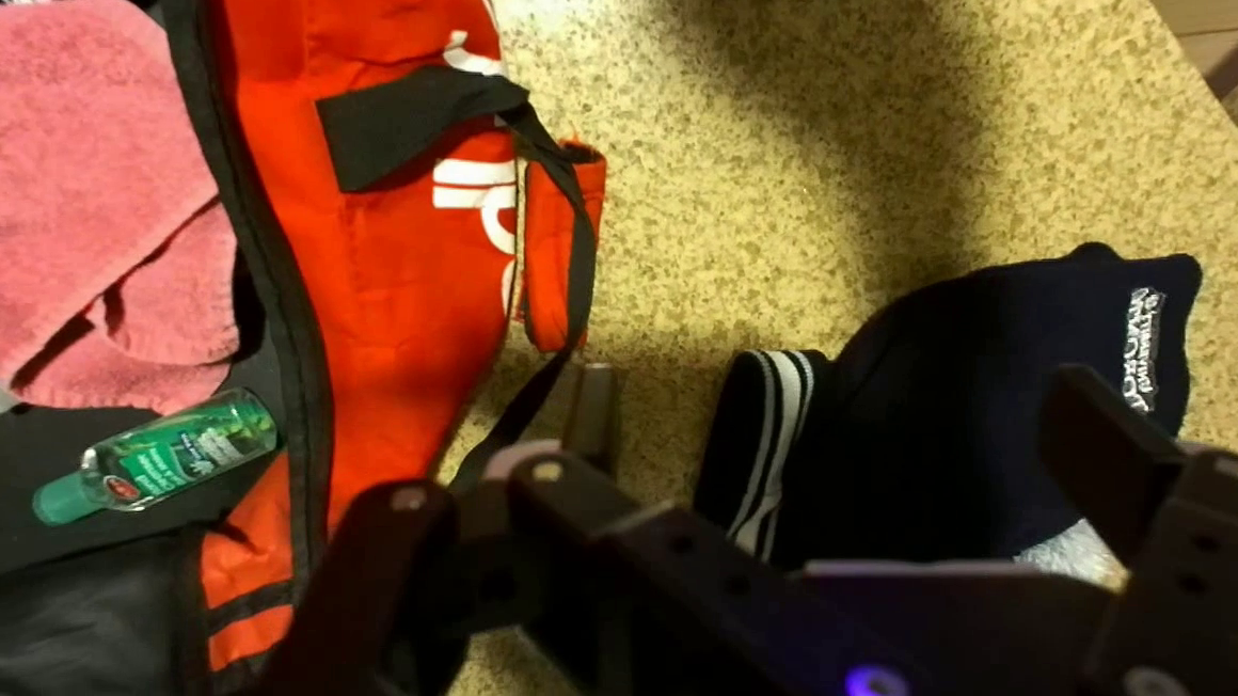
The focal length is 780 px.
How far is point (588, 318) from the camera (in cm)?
43.6
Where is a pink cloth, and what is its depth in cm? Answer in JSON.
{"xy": [97, 186], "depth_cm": 32.5}
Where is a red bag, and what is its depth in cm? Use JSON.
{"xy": [375, 282], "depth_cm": 33.0}
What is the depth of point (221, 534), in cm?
36.2
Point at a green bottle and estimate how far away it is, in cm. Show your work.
Location: (183, 454)
Endpoints: (138, 427), (167, 498)
Size in pixels = √((167 - 138)² + (498 - 427)²) = 77 px
Actual size ≈ 3.9 cm
Distance from the camera = focal length × actual size / size in pixels = 780 × 3.9 / 77 = 39.5 cm
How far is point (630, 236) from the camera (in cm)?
42.7
